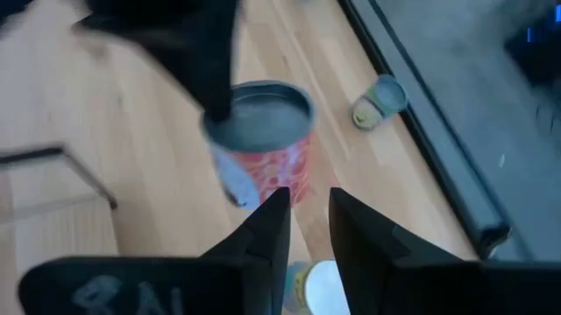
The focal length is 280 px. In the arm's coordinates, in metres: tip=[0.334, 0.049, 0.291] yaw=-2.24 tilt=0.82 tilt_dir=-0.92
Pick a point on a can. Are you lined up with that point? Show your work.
Can: pixel (259, 141)
Going straight down, the gripper lands at: (229, 260)
Offset right in the image ≈ -0.012 m (measured parallel to the ground, though from here the point appears right of the landing spot)
Offset up in the image ≈ 0.048 m
Image right, in the arm's axes = (cos(yaw), sin(yaw)) = (cos(-2.24), sin(-2.24)) = (-0.620, -0.784)
Image up, in the arm's axes = (-sin(yaw), cos(yaw)) = (0.784, -0.620)
Move = offset right × image right + offset up × image up = -0.012 × (-0.620, -0.784) + 0.048 × (0.784, -0.620) = (0.045, -0.020) m
New position = tip + move = (0.334, 0.049) + (0.045, -0.020) = (0.379, 0.029) m
Length of the move = √(0.045² + (-0.020)²) = 0.049 m
Lined up (within 0.02 m)? 0.049 ≥ 0.02, so no
